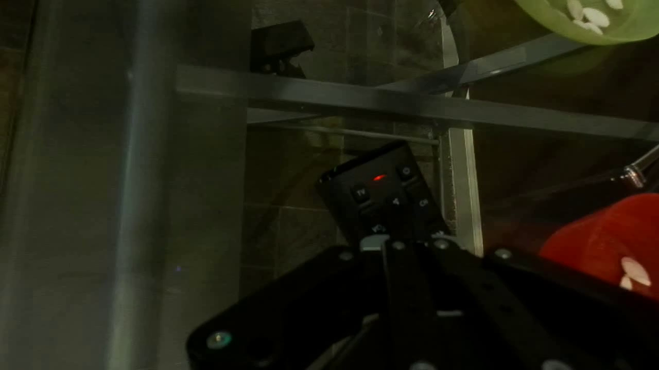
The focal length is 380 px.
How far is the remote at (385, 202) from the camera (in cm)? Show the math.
True span: about 4.8 cm
Opposite edges: (339, 226), (426, 183)
Span in pixels = sqrt((426 - 339)^2 + (226 - 183)^2) = 97 px
Distance from the camera = focal length * true span / span in pixels = 380 * 4.8 / 97 = 18.8 cm
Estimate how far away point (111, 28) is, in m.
0.195
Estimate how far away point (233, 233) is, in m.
0.198
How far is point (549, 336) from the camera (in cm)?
7.7
